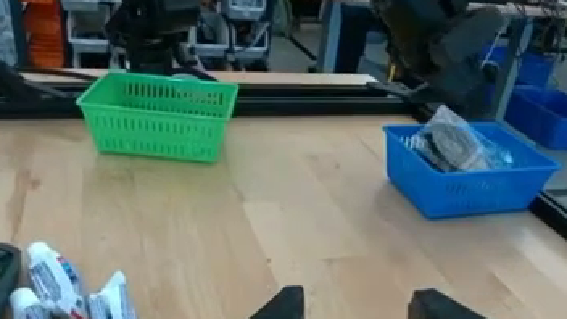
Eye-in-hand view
**Which direction in the picture, right or left, would the tube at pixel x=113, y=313 travel if it were pushed directly toward the gripper?**
Right

**In the camera's view, shifting the gripper which way, right or left, would widen the sideways gap to the tube?**
Right

**If the green tray at pixel x=157, y=116 were pushed directly away from the centre of the photo, which way would it move in the image, left or right?**
Left

**If this photo were mirrored left to right, would the green tray at pixel x=157, y=116 end up on the right half?**
Yes

